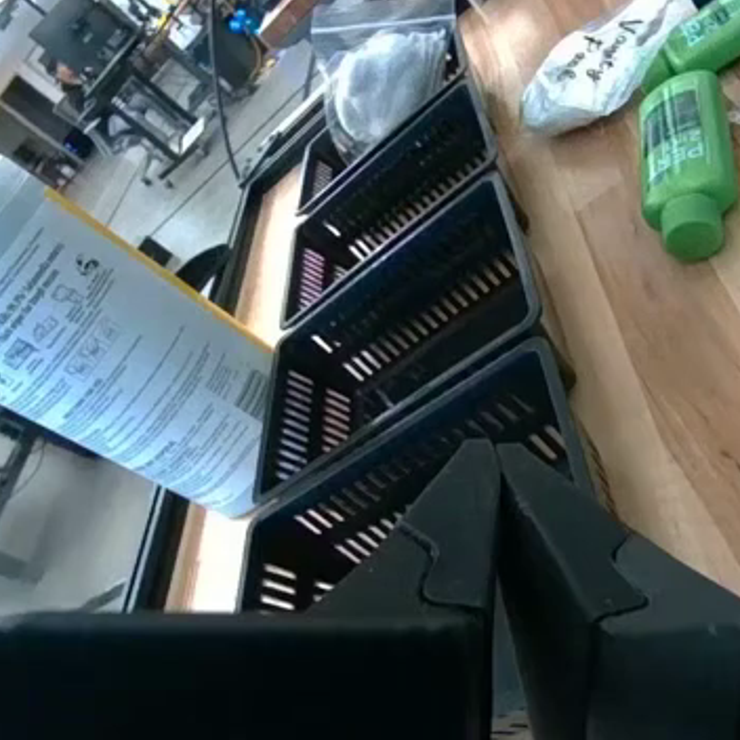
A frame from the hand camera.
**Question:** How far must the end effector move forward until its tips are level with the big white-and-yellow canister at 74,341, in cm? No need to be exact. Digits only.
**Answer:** 21

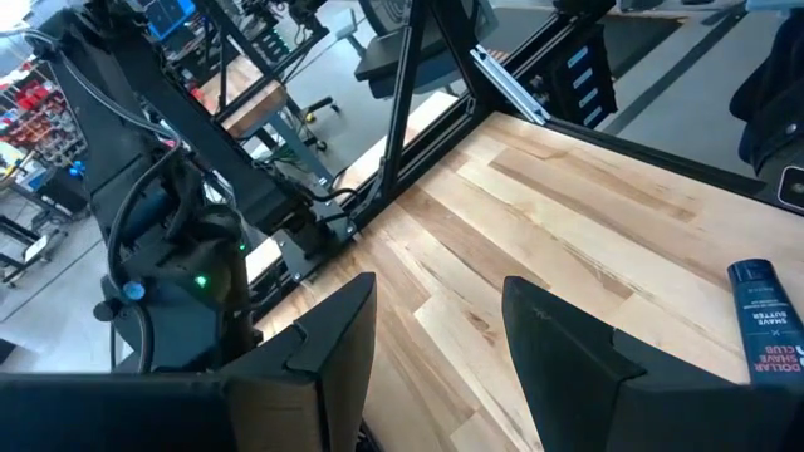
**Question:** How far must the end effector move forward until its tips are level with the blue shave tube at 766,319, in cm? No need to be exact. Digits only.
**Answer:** 16

